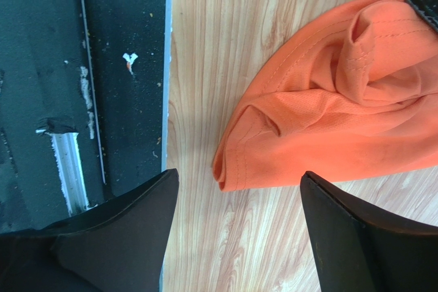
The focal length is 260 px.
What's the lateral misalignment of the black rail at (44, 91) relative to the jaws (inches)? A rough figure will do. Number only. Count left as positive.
4
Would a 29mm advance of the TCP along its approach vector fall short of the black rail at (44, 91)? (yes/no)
no
